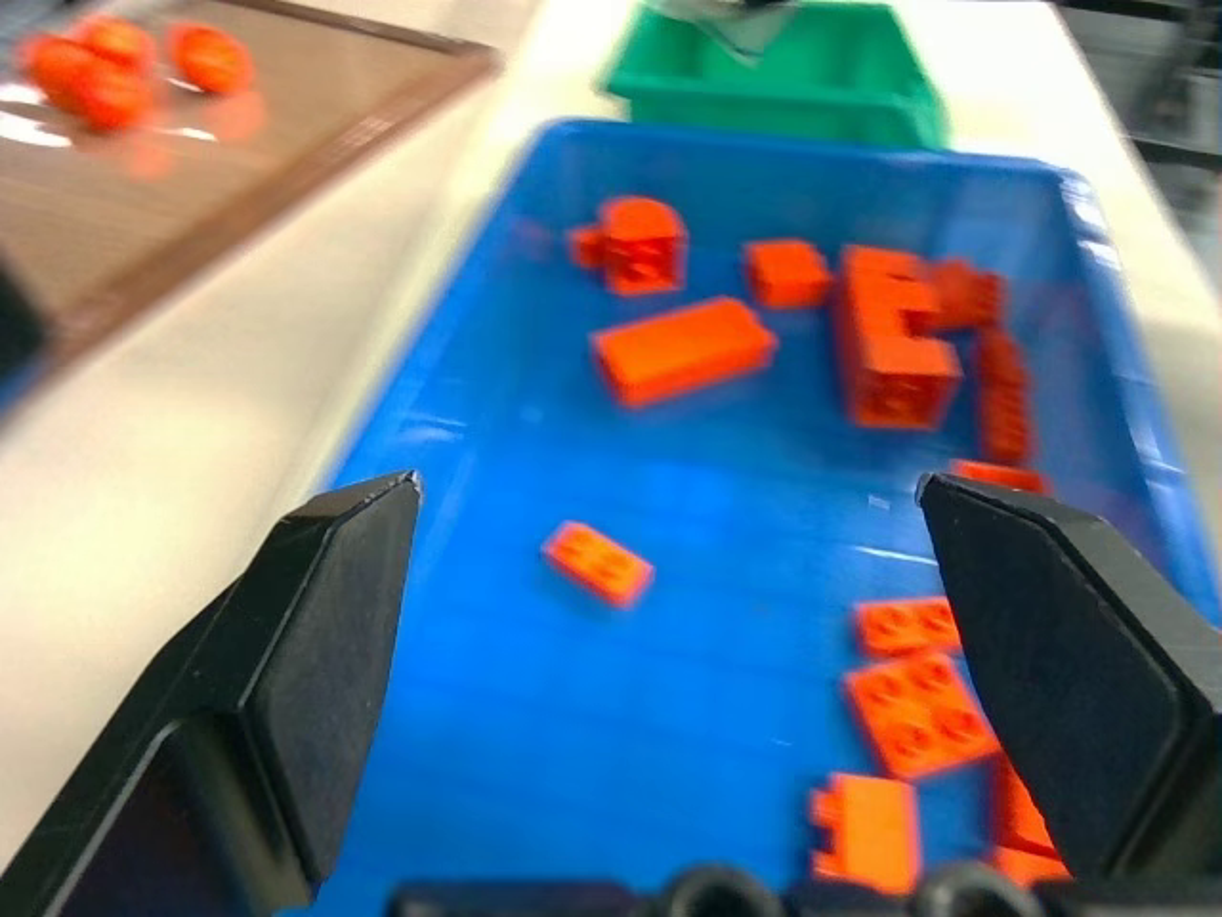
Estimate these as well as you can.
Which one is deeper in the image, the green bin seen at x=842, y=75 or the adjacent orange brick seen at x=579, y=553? The green bin, by depth.
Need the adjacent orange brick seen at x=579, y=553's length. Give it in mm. It measures roughly 35 millimetres.
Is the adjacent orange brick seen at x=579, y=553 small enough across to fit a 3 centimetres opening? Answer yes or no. yes
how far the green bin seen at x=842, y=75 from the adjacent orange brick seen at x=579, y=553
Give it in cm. 32.9 centimetres
